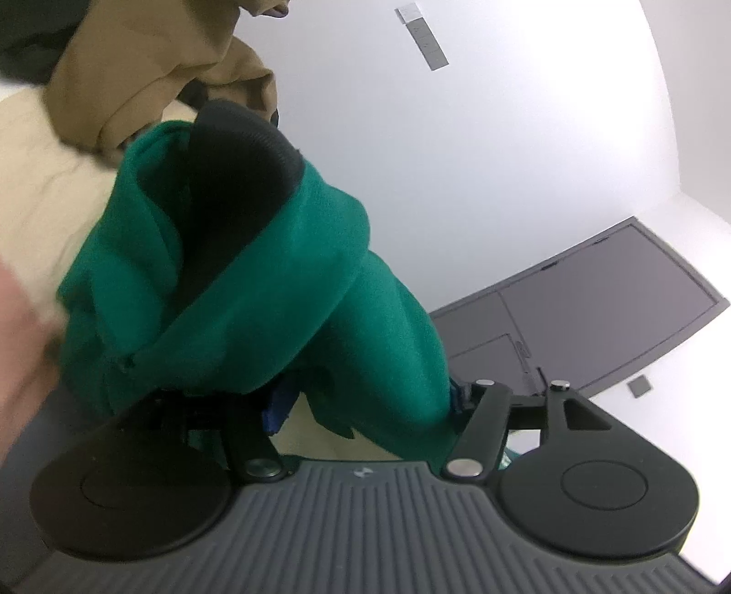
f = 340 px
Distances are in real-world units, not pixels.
Straight-line distance, the spot at pixel [647, 229] to the spot at pixel [562, 446]: 230.6 cm.
The range from the camera to the spot at pixel [392, 213] is 165.3 cm.
From the viewpoint of this photo, the spot at pixel [562, 446] is 6.1 cm away.
The spot at pixel [299, 58] has a depth from the camera of 115.9 cm.
The spot at pixel [392, 213] and the spot at pixel [299, 58] sit about 88.0 cm from each other.
